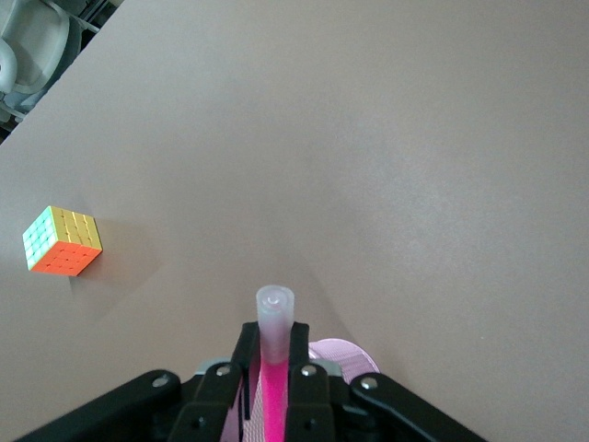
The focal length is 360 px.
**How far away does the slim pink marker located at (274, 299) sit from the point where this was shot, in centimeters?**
14.5 centimeters

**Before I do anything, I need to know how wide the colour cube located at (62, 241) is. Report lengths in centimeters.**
9.4 centimeters

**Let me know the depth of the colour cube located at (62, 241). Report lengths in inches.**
16.4 inches

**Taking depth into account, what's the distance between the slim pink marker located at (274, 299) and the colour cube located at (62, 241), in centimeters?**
38.2 centimeters

